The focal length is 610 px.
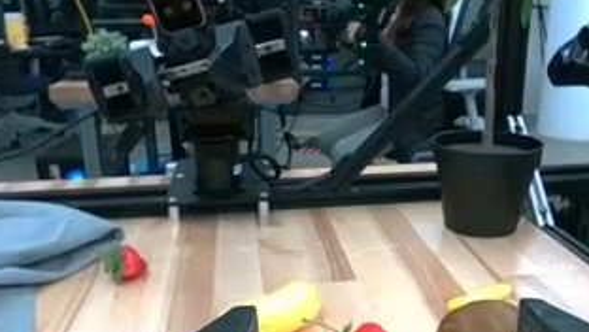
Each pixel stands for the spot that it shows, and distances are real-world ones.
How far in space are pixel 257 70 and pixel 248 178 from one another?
234mm

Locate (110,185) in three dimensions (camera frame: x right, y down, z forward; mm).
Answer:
(-257, 30, 875)

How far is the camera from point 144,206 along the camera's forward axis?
758 millimetres

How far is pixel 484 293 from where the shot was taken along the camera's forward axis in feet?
1.735

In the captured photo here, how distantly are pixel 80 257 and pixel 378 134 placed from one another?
384 millimetres

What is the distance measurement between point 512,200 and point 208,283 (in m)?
0.346

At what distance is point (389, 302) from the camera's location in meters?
0.521

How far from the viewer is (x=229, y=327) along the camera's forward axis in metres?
0.093

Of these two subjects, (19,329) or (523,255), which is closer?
(19,329)

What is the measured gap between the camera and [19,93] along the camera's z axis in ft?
14.946

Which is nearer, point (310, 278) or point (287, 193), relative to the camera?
point (310, 278)

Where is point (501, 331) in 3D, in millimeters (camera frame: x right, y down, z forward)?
(139, 111, 395)

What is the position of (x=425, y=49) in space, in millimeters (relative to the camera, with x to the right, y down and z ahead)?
(495, -431, 2317)

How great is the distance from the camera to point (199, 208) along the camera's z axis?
75.3cm

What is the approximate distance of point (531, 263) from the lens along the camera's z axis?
1.955 ft

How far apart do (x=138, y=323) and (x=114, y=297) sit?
2.35 inches

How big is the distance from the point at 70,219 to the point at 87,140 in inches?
57.54

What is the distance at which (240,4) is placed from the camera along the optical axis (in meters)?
0.632

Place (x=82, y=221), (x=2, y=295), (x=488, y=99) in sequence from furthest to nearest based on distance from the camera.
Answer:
(x=488, y=99)
(x=82, y=221)
(x=2, y=295)

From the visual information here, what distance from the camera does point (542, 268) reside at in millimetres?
584

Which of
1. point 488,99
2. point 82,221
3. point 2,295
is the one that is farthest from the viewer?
point 488,99

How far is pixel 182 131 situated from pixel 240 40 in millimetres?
220
